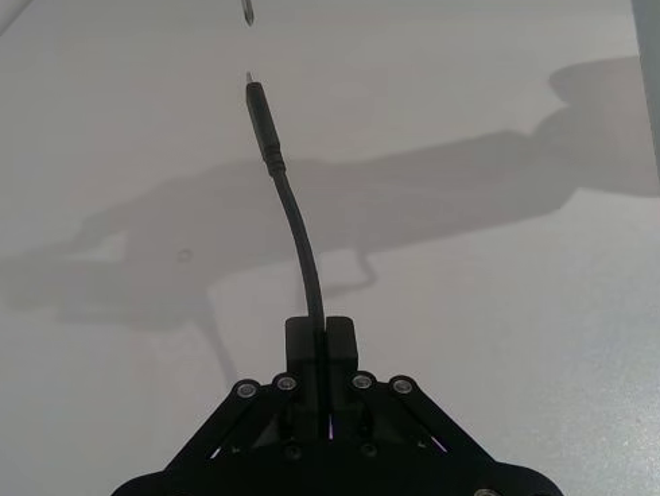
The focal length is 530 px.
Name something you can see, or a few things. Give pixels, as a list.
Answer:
- cable (299, 240)

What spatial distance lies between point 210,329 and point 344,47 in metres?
0.239

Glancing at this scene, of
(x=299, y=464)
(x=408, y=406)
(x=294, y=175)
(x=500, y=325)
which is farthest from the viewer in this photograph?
(x=294, y=175)

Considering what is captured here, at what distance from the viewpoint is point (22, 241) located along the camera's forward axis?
305mm

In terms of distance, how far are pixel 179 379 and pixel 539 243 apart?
0.182 meters

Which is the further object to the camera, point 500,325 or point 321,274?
point 321,274

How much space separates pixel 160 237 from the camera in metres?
0.294

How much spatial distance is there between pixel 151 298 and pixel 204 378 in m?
0.057

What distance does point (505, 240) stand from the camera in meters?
0.264

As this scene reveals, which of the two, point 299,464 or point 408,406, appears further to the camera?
point 408,406

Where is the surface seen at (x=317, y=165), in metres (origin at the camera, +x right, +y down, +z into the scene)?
(-0.008, -0.049, 0.314)

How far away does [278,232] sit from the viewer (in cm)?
28.7

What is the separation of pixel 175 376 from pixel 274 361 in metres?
0.046

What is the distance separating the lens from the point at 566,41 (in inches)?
14.02

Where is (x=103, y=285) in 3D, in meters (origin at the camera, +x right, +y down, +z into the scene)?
(-0.121, 0.020, 0.277)

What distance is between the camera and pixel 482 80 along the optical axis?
342 millimetres

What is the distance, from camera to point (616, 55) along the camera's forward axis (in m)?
0.340

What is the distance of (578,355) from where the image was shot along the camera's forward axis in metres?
0.224
